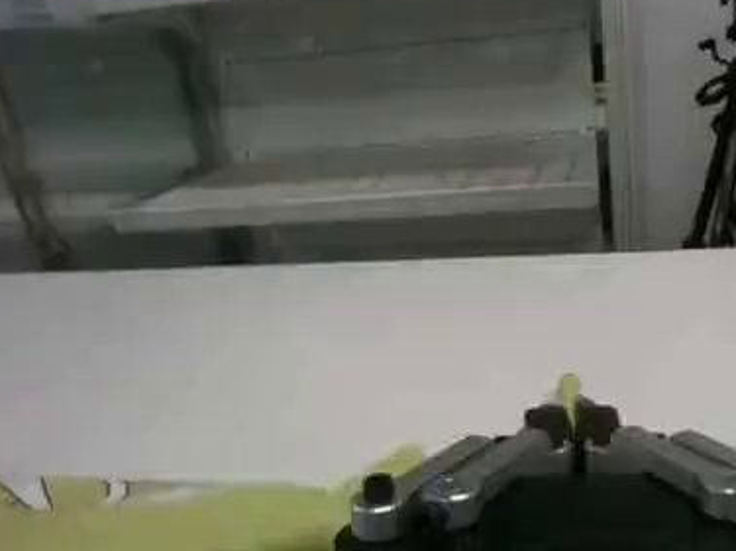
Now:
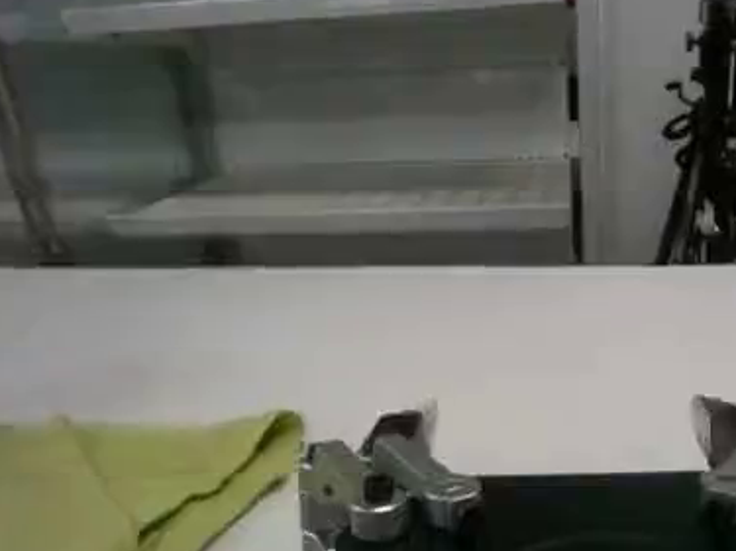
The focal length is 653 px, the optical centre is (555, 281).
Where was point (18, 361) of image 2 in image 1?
out of view
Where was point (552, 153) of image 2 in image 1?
[576, 127]
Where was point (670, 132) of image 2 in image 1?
[704, 97]
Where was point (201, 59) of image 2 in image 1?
[201, 40]
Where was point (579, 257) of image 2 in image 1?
[609, 238]
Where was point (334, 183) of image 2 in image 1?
[346, 167]
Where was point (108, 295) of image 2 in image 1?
[88, 302]
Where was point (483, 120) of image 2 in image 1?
[501, 93]
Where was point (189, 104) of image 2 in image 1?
[192, 90]
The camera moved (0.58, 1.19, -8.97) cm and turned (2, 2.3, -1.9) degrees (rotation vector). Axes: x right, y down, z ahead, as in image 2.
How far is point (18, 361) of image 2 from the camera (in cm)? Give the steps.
In image 1: out of view, so can't triangulate
Depth by eye ~ 54.0 cm
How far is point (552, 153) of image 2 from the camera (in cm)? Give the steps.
In image 1: (576, 127)
Lens distortion: small
With the camera's turn undone = (576, 127) rotated by (-2, -2.3, 1.9) degrees = (554, 151)
Disparity in x = 554 - 552 = 2 px, too small to triangulate
Depth by eye ~ 144.1 cm
